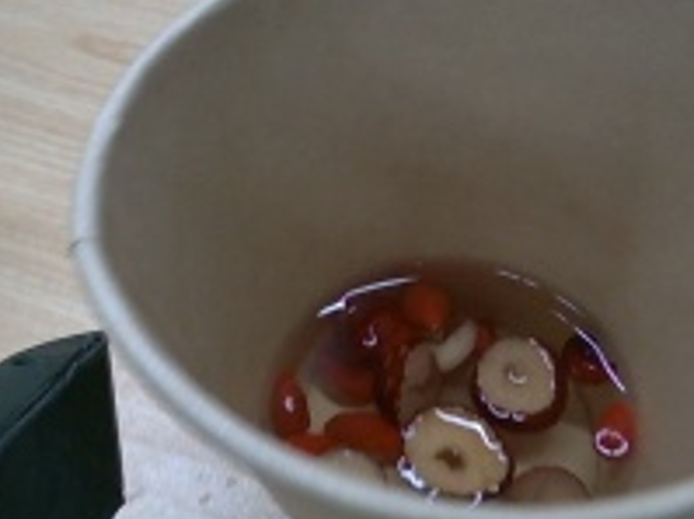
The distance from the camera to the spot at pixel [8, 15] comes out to 223 millimeters.
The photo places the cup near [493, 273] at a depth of 130 millimeters.
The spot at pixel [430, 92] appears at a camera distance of 103 millimeters.
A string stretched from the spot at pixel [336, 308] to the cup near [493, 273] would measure 28 millimeters.
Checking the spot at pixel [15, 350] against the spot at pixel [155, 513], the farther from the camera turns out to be the spot at pixel [15, 350].
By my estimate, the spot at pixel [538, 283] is 127 millimeters from the camera.
